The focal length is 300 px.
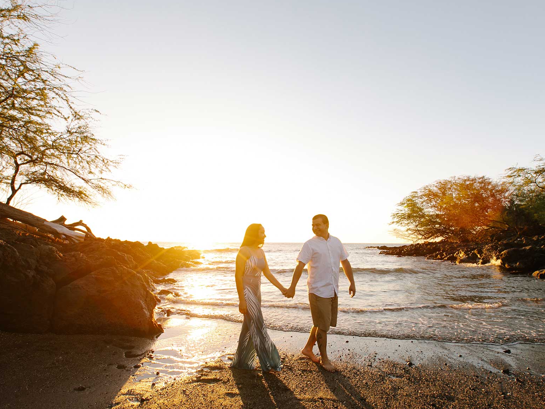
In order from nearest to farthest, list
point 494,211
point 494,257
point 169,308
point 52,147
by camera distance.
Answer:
point 169,308 < point 52,147 < point 494,257 < point 494,211

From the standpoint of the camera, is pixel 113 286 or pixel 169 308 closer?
pixel 113 286

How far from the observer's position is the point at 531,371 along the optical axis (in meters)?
4.01

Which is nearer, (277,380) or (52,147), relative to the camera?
(277,380)

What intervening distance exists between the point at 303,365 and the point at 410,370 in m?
1.49

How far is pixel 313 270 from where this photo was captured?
4.54 m

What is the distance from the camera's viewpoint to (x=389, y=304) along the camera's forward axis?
9114mm

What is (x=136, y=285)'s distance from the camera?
5945 millimetres

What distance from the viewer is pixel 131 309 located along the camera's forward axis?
5.61 m

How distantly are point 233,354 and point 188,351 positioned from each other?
31.9 inches

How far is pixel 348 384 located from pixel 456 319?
490 centimetres

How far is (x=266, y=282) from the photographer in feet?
46.7

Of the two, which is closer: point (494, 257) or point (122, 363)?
point (122, 363)

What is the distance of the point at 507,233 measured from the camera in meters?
29.4

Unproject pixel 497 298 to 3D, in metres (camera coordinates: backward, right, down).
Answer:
(-9.86, 7.62, 3.18)

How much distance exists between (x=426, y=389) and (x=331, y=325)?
1.42m

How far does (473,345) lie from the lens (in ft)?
17.1

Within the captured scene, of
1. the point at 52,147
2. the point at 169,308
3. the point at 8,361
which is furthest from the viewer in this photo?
the point at 52,147

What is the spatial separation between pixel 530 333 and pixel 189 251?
31.8 metres

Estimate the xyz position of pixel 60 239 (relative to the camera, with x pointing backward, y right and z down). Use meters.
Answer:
(-9.17, -6.12, 1.04)

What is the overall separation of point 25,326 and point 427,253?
140 ft

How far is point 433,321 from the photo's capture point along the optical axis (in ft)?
22.9

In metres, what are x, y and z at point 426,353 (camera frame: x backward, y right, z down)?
(-4.86, 2.55, 2.46)
